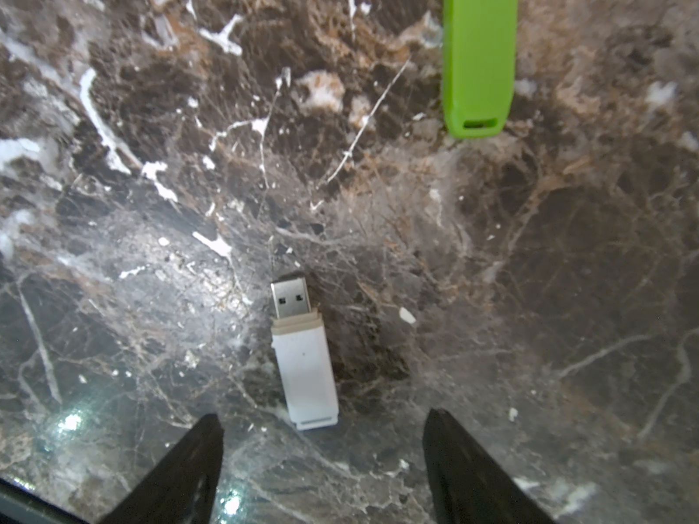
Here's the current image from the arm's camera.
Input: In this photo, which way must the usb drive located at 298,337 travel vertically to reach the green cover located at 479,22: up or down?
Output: Up.
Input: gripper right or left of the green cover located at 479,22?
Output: Left.
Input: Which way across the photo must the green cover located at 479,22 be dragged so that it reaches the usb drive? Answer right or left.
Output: Left.
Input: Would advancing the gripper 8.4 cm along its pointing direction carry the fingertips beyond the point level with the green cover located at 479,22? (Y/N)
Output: Y.
